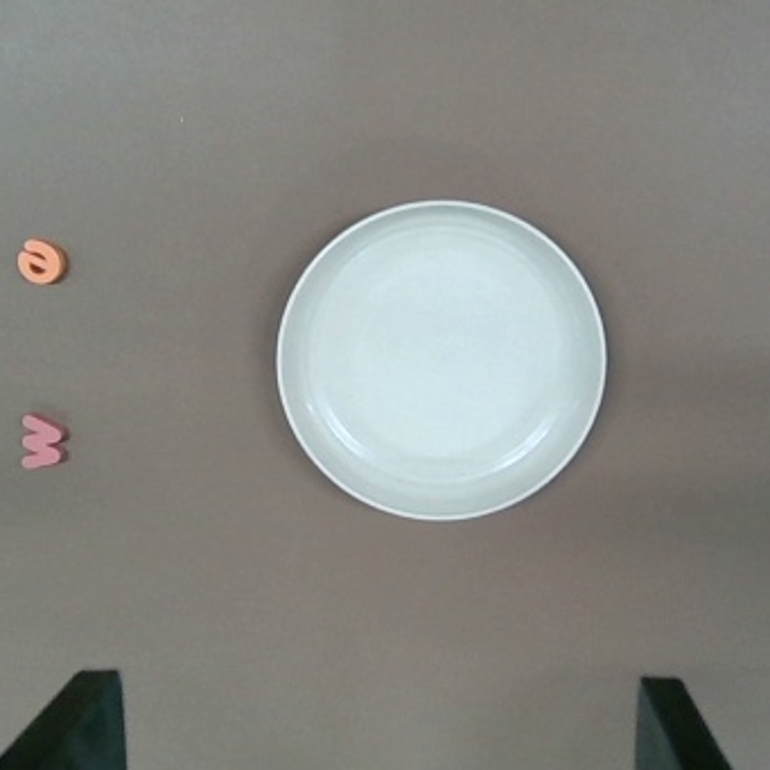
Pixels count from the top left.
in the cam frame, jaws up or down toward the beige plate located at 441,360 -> Up
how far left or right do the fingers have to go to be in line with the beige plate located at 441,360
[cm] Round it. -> 1 centimetre to the right
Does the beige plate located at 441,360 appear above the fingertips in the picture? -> Yes
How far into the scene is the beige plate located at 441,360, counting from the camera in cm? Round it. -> About 55 centimetres
